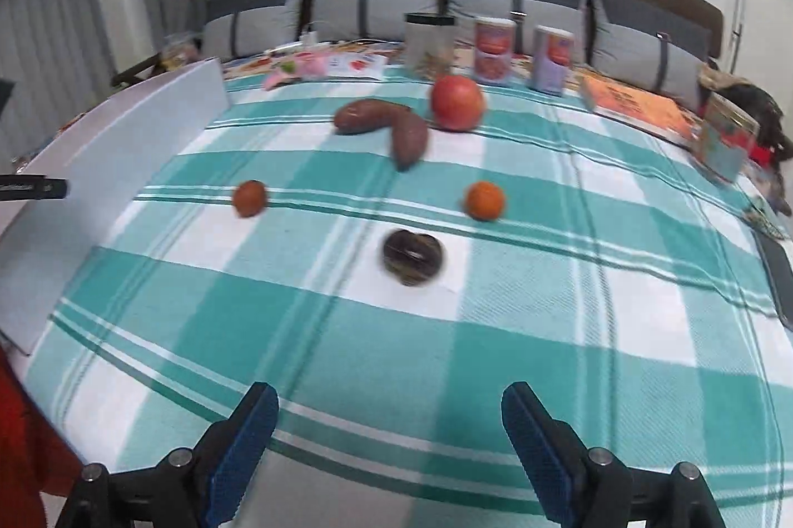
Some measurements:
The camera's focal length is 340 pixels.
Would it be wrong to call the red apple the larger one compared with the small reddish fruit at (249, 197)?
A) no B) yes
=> A
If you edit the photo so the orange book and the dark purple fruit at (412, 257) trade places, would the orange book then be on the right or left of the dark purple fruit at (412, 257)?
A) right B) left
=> B
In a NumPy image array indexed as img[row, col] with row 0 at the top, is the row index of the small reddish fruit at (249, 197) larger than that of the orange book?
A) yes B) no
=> A
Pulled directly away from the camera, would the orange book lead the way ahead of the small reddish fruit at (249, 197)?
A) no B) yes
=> B
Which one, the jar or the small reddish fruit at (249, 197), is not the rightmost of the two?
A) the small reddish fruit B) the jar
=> A
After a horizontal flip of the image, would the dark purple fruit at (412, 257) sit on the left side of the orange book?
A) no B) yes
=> A
